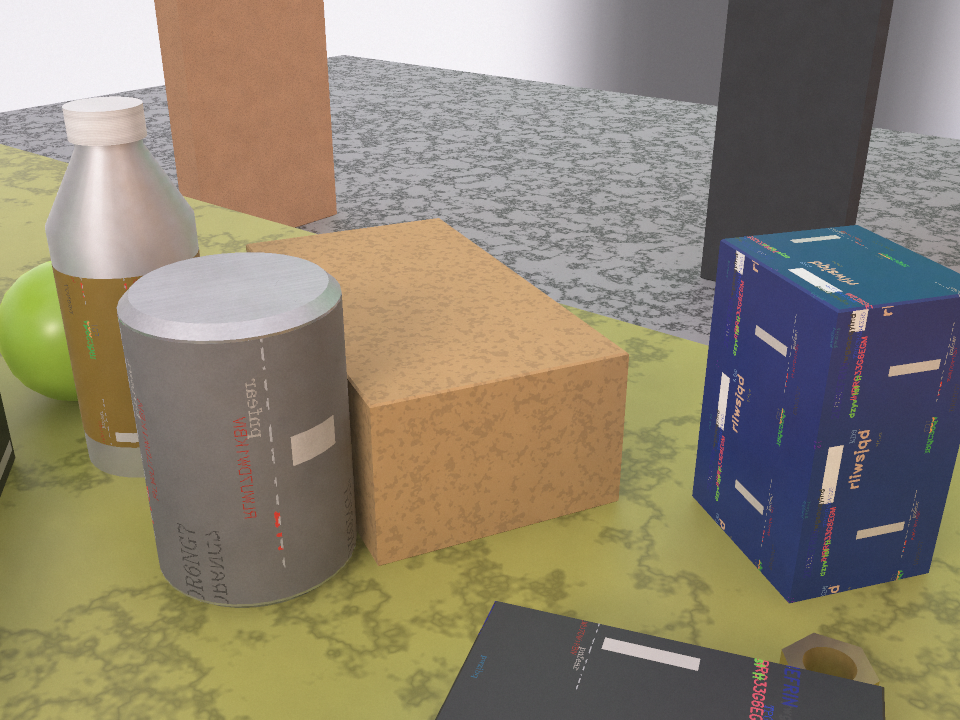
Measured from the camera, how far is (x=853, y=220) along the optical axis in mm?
2475

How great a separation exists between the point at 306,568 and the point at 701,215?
3.049 metres

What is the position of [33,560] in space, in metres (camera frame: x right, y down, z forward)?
(-0.170, 0.076, 0.379)

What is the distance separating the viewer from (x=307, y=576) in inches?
13.92

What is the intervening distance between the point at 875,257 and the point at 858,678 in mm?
143

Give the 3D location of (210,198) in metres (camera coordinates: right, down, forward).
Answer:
(-0.765, -0.459, 2.833)

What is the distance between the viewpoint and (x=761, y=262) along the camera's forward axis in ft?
1.136

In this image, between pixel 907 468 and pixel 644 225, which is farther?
pixel 644 225

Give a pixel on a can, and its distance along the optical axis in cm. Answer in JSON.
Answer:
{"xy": [242, 424], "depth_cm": 31.9}

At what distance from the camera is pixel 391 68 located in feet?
19.099

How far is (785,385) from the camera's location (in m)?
0.340

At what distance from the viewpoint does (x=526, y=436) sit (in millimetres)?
381

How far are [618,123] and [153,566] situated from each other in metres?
4.339

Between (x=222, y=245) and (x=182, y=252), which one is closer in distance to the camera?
(x=182, y=252)

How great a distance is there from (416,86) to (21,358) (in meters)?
5.060

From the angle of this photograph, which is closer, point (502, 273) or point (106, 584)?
point (106, 584)

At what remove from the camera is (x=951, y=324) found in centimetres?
32.3

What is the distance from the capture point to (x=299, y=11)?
9.525 feet
